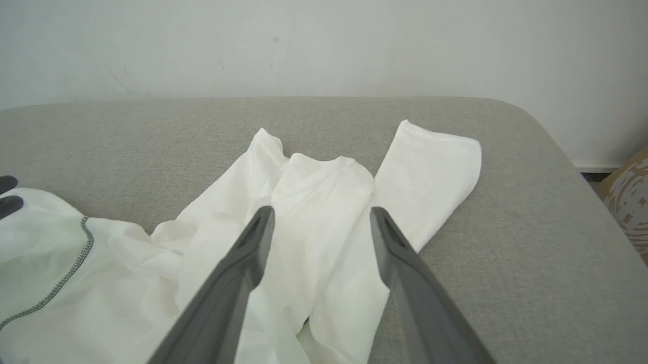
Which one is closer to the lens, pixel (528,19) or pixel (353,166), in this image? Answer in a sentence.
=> Pixel (353,166) is the nearer one.
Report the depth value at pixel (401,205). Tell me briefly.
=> Roughly 10.1 in from the viewpoint.
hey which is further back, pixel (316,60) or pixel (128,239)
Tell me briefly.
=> Farther: pixel (316,60)
